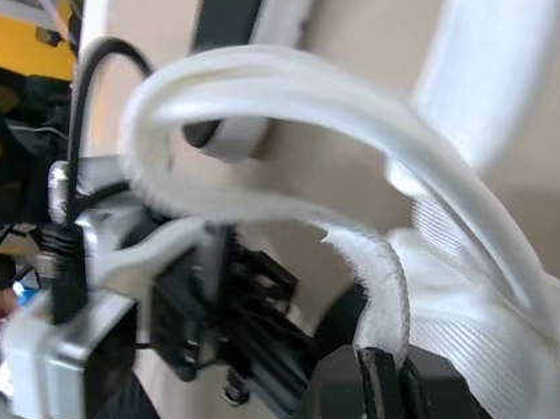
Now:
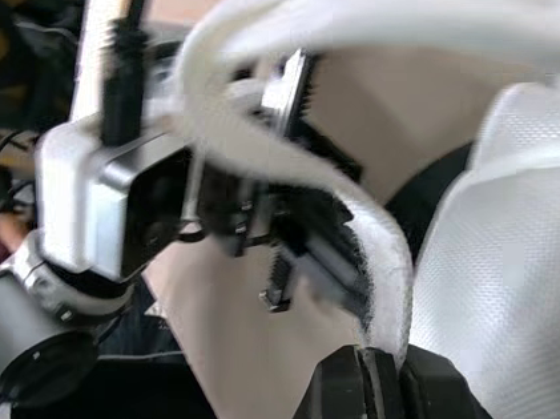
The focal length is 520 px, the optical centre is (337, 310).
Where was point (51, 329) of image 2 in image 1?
out of view
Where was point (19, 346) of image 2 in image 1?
out of view
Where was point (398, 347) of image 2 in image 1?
on the gripper
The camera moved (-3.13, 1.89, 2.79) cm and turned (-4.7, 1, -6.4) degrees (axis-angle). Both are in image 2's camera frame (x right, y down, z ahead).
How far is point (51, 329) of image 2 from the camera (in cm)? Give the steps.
In image 1: out of view, so can't triangulate
Estimated depth ≈ 29.1 cm
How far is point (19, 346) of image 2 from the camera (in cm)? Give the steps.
In image 1: out of view, so can't triangulate
Estimated depth ≈ 28.5 cm
